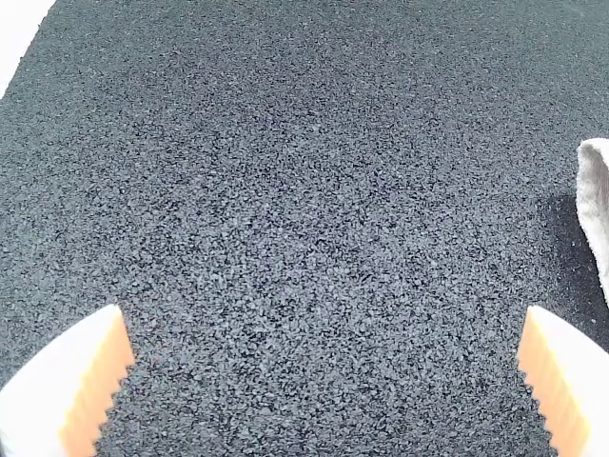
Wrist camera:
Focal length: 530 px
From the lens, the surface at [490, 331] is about 19 centimeters away.
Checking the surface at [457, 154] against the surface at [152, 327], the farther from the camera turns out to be the surface at [457, 154].
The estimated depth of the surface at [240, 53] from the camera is 25 centimeters.
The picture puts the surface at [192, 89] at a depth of 24 centimeters.
